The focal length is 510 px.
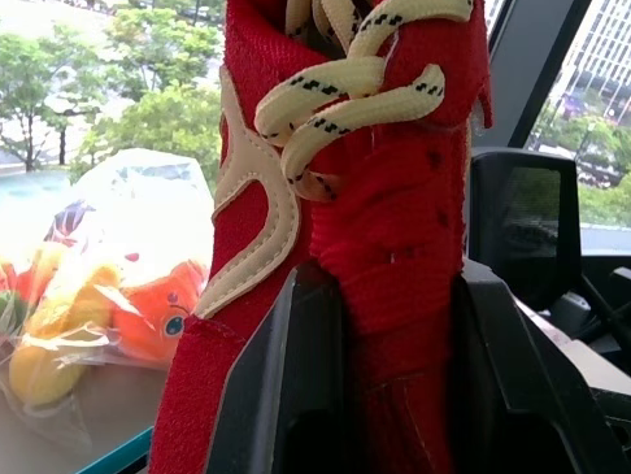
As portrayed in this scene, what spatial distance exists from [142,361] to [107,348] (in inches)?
0.93

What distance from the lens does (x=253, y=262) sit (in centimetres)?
10.6

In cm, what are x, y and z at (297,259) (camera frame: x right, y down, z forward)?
(-0.3, 0.4, 9.6)

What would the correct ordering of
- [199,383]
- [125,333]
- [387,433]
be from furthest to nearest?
[125,333] → [199,383] → [387,433]

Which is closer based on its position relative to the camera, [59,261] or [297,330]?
[297,330]

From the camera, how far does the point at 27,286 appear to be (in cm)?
36.8

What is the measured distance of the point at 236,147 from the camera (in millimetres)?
112

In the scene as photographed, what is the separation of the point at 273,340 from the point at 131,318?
304 mm

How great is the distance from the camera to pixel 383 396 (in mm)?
68

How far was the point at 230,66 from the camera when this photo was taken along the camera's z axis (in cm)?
11.2

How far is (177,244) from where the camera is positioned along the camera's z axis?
0.432 meters

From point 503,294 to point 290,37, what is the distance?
0.217 feet

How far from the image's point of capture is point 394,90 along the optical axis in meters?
0.071

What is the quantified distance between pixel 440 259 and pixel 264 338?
27 mm

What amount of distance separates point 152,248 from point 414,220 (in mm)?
377

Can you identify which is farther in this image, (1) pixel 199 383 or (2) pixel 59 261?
(2) pixel 59 261

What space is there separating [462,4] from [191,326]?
0.081 metres

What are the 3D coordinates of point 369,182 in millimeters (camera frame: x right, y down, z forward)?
(8, -8, 75)

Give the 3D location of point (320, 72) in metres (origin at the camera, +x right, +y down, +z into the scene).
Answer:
(0.001, -0.023, 0.073)

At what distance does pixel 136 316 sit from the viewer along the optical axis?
347 mm

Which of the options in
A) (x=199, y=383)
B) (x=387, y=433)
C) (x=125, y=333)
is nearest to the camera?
(x=387, y=433)

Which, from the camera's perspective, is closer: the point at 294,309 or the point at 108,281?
the point at 294,309

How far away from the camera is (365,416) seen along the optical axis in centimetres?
6.8
